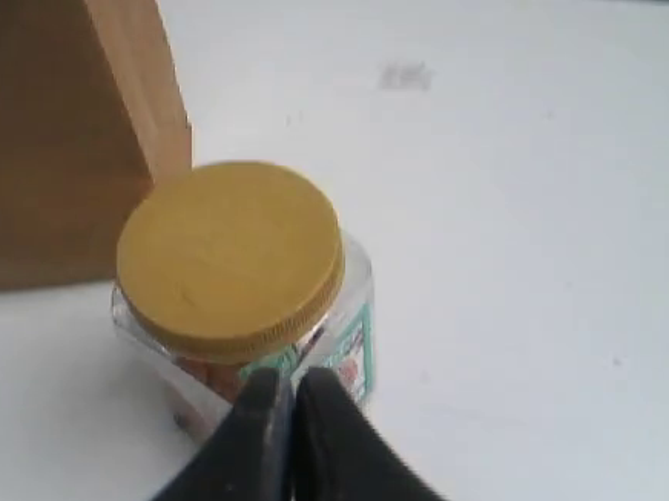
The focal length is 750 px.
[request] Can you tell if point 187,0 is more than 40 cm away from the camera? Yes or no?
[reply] Yes
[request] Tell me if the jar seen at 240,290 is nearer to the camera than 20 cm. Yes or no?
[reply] No
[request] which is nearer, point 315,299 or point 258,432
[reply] Point 258,432
